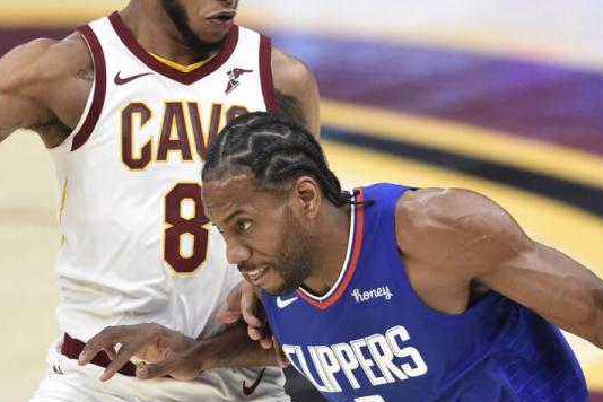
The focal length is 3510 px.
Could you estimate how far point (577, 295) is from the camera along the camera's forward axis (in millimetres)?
8723

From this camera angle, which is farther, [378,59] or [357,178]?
[378,59]

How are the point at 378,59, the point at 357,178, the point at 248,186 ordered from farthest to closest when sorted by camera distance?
the point at 378,59
the point at 357,178
the point at 248,186

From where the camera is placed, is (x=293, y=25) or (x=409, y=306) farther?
(x=293, y=25)

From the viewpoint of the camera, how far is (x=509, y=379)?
30.3 feet

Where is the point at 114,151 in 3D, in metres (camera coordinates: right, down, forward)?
(-0.55, -0.14, 10.33)

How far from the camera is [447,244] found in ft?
29.2

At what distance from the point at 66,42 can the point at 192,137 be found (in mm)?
497

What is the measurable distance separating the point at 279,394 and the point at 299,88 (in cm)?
95

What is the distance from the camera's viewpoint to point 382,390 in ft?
30.9

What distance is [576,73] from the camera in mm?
24362

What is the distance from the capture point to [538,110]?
2299 centimetres

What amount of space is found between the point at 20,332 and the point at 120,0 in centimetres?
1018

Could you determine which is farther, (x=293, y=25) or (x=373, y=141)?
(x=293, y=25)

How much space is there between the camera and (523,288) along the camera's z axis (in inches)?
346

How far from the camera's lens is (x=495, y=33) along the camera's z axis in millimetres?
26285

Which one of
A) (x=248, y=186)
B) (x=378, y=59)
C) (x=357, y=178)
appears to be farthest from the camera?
(x=378, y=59)

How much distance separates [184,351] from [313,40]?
15839 millimetres

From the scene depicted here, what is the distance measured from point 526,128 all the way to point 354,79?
6.91 feet

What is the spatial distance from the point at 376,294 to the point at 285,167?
1.39 ft

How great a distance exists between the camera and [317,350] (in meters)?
9.54

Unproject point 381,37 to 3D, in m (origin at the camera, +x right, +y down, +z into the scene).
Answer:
(0.59, -1.22, 26.14)

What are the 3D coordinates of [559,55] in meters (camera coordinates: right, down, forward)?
(1.84, -1.04, 25.06)
